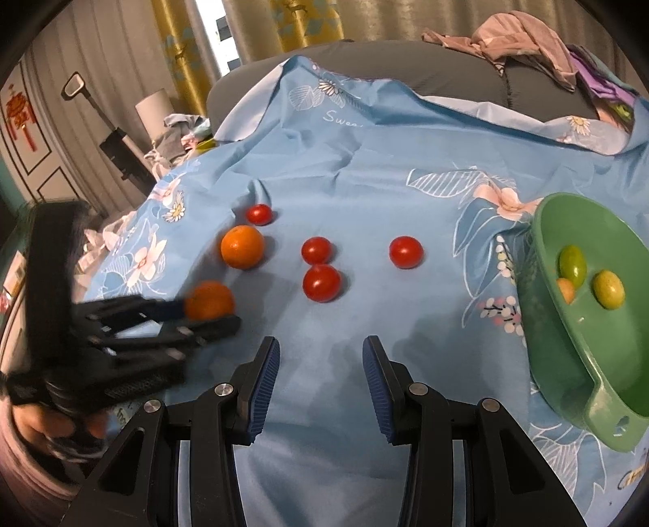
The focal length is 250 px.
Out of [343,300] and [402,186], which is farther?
[402,186]

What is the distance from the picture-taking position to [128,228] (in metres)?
0.383

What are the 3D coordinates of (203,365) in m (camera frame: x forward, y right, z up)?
(0.188, -0.103, -0.075)

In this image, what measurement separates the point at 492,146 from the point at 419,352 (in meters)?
0.396

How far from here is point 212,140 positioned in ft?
2.016

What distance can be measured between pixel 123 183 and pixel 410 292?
1.998 m

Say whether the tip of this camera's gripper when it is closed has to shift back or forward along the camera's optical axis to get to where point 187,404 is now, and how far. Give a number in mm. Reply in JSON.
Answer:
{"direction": "back", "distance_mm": 58}

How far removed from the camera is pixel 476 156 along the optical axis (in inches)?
12.02

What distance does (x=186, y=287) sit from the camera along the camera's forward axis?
212 millimetres

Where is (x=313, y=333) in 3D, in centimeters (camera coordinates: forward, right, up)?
(19.3, -0.8, -4.4)

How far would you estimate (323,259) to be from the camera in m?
0.226

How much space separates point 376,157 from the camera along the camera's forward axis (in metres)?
0.329

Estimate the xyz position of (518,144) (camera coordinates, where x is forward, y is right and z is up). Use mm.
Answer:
(320, 376, 257)

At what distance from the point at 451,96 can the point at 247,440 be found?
1.959ft

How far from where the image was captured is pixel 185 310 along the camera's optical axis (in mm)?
167

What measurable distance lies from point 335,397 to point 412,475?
0.379 feet

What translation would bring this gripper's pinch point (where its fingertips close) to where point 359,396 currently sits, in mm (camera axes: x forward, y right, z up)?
(25, 23, -44)

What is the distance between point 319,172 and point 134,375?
0.279 metres

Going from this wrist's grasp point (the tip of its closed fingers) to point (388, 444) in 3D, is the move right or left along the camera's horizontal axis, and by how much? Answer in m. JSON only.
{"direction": "right", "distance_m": 0.038}

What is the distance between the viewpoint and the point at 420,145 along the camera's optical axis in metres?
0.352

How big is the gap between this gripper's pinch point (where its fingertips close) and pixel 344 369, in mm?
52

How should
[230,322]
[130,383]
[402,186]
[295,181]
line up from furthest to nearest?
1. [295,181]
2. [402,186]
3. [230,322]
4. [130,383]

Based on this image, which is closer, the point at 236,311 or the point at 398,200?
the point at 236,311

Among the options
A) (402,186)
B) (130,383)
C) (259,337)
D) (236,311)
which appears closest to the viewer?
(130,383)

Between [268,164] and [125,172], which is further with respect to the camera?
[125,172]

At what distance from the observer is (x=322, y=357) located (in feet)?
0.588

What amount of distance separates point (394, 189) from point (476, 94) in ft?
1.253
